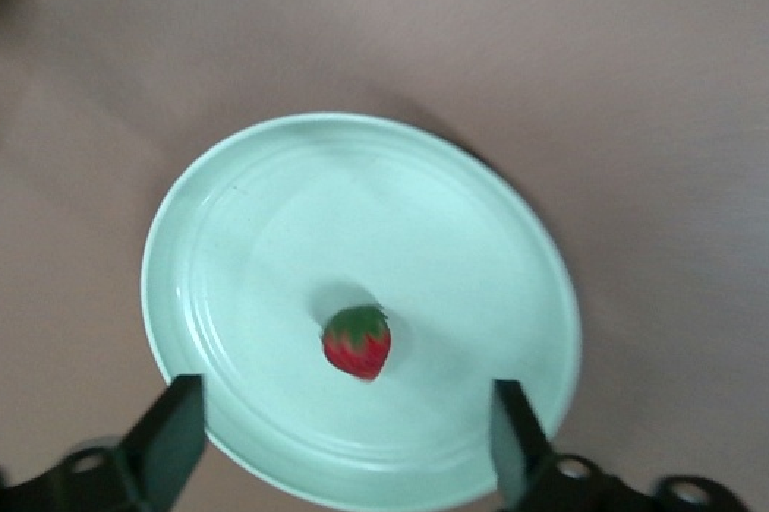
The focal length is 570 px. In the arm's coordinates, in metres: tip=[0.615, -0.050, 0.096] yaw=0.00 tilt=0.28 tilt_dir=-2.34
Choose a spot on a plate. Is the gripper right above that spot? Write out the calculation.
Plate: at (312, 215)
Where the gripper would land: (403, 280)
Gap right in the picture: about -0.041 m
Gap up in the picture: about 0.030 m
Picture right, in the arm's axes = (cos(yaw), sin(yaw)) = (cos(0.00), sin(0.00)) = (1.000, 0.000)
Picture up, in the arm's axes = (-sin(yaw), cos(yaw)) = (0.000, 1.000)
Move = gap right * picture right + gap up * picture up = -0.041 * (1.000, 0.000) + 0.030 * (0.000, 1.000) = (-0.041, 0.030) m
Target = tip + move = (0.615, -0.050) + (-0.041, 0.030) = (0.574, -0.020) m
Length of the move = sqrt((-0.041)^2 + 0.030^2) = 0.051 m
Lined up (within 0.02 m)? 0.051 >= 0.02, so no
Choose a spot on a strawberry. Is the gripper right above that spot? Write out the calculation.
Strawberry: at (355, 337)
Where the gripper would land: (403, 280)
Gap right in the picture: about -0.019 m
Gap up in the picture: about -0.021 m
Picture right, in the arm's axes = (cos(yaw), sin(yaw)) = (cos(0.00), sin(0.00)) = (1.000, 0.000)
Picture up, in the arm's axes = (-sin(yaw), cos(yaw)) = (0.000, 1.000)
Move = gap right * picture right + gap up * picture up = -0.019 * (1.000, 0.000) + (-0.021) * (0.000, 1.000) = (-0.019, -0.021) m
Target = tip + move = (0.615, -0.050) + (-0.019, -0.021) = (0.596, -0.071) m
Length of the move = sqrt((-0.019)^2 + (-0.021)^2) = 0.028 m
Lined up (within 0.02 m)? 0.028 >= 0.02, so no
